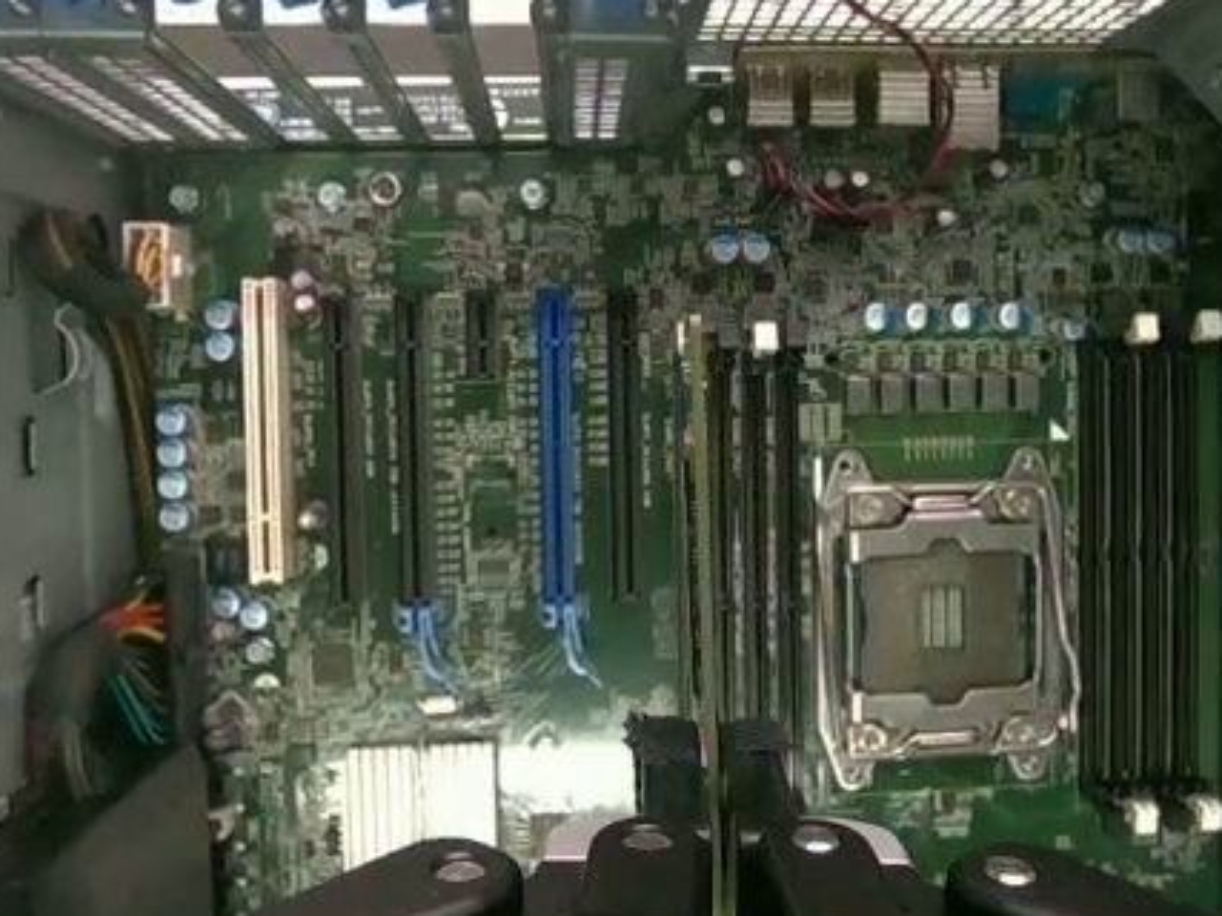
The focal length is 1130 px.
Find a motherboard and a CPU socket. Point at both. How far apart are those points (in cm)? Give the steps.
Motherboard: at (556, 445), depth: about 32.7 cm
CPU socket: at (942, 659), depth: about 34.4 cm
Difference across the image: about 13.4 cm
Depth difference = 34.4 - 32.7 = 1.7 cm
Distance = sqrt(difference across the image^2 + depth difference^2) = sqrt(13.4^2 + 1.7^2) = 13.5 cm
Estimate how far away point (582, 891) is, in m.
0.097
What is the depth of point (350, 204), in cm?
33.0
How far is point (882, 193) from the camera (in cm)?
34.2
